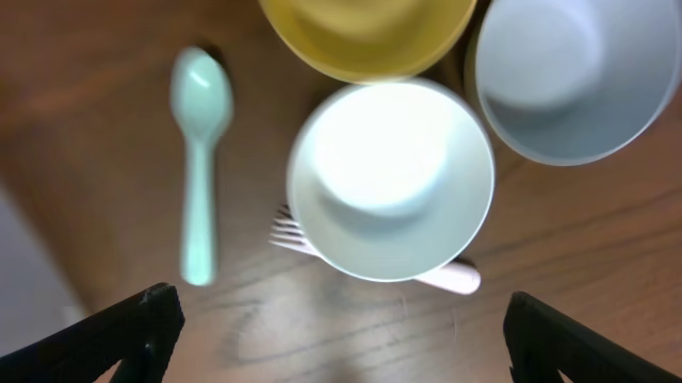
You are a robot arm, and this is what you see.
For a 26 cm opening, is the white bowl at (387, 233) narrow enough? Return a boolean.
true

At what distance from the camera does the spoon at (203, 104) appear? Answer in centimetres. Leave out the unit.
22.0

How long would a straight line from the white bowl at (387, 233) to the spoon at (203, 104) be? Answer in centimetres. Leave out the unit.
15.1

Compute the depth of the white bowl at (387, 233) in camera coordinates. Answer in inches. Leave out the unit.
9.7

